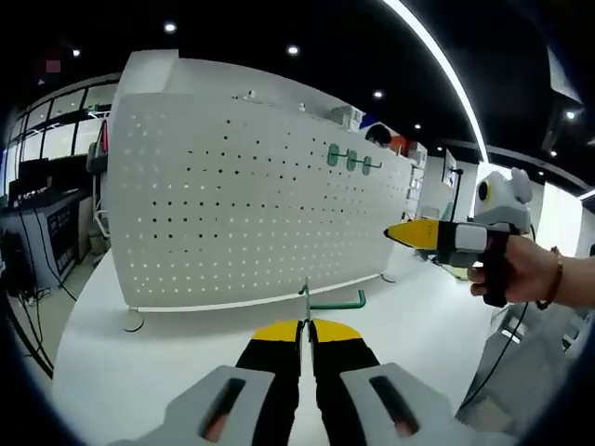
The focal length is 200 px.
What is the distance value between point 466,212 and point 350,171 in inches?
221.91

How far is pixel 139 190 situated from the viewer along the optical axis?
0.698 ft

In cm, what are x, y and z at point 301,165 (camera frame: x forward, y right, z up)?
(33.9, -0.1, 11.0)

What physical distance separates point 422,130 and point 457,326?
508.7cm

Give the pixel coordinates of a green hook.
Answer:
(337, 305)

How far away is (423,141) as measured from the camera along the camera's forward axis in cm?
433.4

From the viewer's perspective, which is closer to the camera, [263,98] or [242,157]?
[242,157]

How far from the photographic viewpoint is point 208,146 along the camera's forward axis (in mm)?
249

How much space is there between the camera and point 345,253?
47.4cm

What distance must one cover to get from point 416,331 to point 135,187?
1.947 feet

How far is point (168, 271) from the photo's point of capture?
0.270 m

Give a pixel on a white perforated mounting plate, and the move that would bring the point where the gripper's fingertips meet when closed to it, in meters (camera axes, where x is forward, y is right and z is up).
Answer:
(232,218), offset (0.183, -0.111, 0.065)

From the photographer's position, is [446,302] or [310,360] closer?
[310,360]

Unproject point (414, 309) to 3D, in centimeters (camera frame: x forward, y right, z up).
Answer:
(42.1, 29.2, -21.5)

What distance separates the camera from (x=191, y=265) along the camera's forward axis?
0.950 feet

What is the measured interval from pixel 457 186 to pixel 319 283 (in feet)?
6.962

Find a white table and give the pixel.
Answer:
[139, 381]

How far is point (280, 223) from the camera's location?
355 mm

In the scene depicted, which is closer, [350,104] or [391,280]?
[391,280]

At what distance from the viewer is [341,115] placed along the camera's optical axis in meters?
2.738
